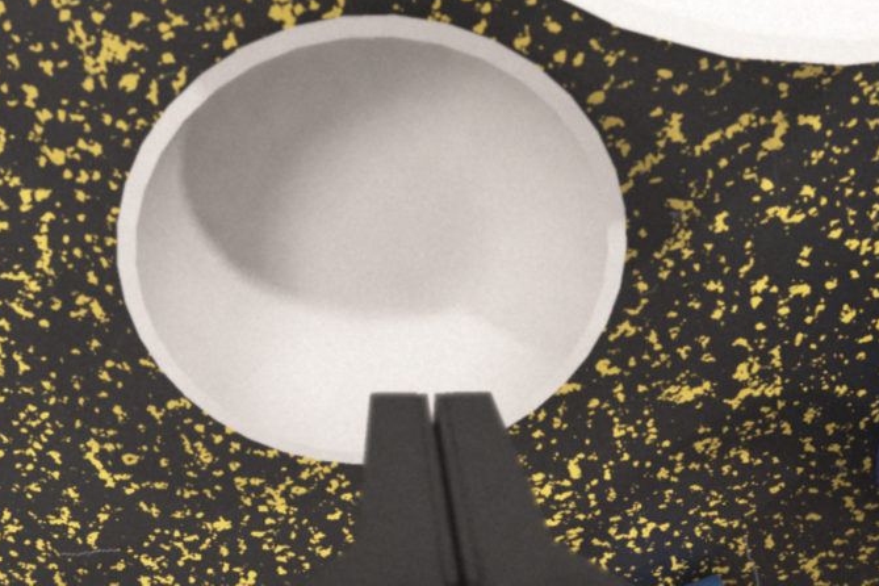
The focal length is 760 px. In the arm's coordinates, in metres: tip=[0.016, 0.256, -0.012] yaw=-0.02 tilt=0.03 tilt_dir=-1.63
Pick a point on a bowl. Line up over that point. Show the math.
Bowl: pixel (368, 230)
Spot straight below the gripper: (397, 237)
Error right in the image ≈ -0.006 m
Error up in the image ≈ 0.002 m
Image right, in the arm's axes = (cos(yaw), sin(yaw)) = (cos(-0.02), sin(-0.02)) = (1.000, -0.020)
Image up, in the arm's axes = (-sin(yaw), cos(yaw)) = (0.020, 1.000)
Move = error right · image right + error up · image up = -0.006 · (1.000, -0.020) + 0.002 · (0.020, 1.000) = (-0.006, 0.002) m
Goal = tip + move = (0.016, 0.256) + (-0.006, 0.002) = (0.010, 0.258) m
Length of the move = √((-0.006)² + 0.002²) = 0.006 m
Lined up already (within 0.02 m)? 0.006 < 0.02, so yes
